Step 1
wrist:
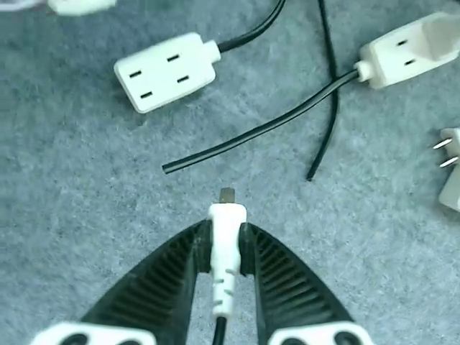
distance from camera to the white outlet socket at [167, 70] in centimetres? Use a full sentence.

The scene depth at the white outlet socket at [167, 70] is 16.8 centimeters.

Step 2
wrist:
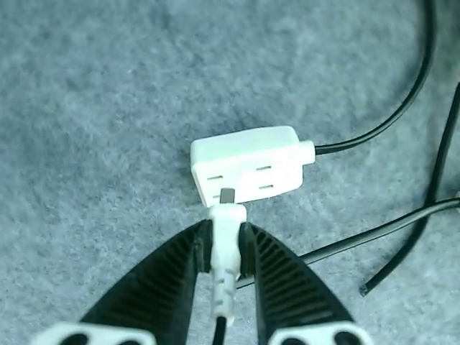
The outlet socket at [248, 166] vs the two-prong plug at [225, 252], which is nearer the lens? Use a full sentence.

Between the outlet socket at [248, 166] and the two-prong plug at [225, 252], the one more in the foreground is the two-prong plug.

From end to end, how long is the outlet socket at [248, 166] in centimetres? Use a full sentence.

The longest side of the outlet socket at [248, 166] is approximately 5.6 centimeters.

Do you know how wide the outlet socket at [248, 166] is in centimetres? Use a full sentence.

The real-world width of the outlet socket at [248, 166] is close to 3.3 centimeters.

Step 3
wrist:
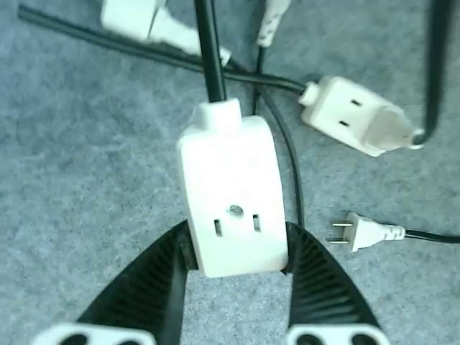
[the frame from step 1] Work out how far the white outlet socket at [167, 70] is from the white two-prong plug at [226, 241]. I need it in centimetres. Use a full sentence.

Measured in 3D, the distance from the white outlet socket at [167, 70] to the white two-prong plug at [226, 241] is 9.7 centimeters.

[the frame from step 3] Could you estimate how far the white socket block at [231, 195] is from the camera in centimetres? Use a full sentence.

The distance from the camera to the white socket block at [231, 195] is 10.3 centimeters.

